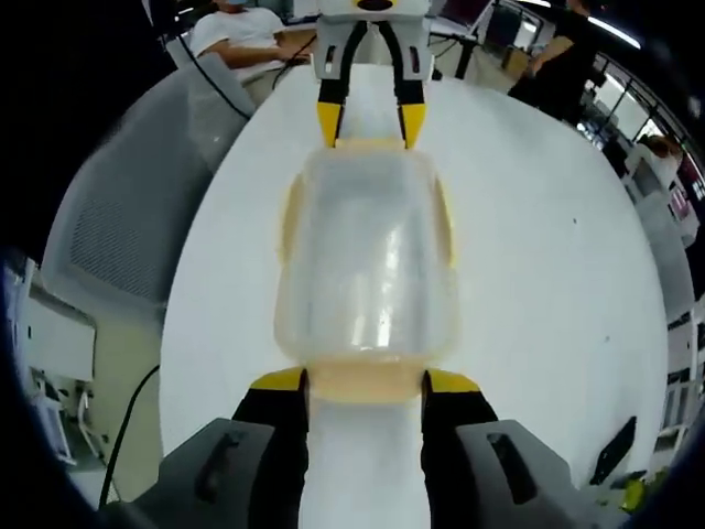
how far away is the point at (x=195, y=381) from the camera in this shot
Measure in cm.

The camera is 16.9 cm from the point at (x=195, y=381).

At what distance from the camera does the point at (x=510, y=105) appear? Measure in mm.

It's about 431 mm away.

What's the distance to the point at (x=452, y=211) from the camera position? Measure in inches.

Depth: 10.0 in.

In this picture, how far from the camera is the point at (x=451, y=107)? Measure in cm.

It's 36.5 cm away.

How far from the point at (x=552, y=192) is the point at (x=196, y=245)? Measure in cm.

Around 54.4 cm.

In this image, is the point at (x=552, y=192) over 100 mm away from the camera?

yes

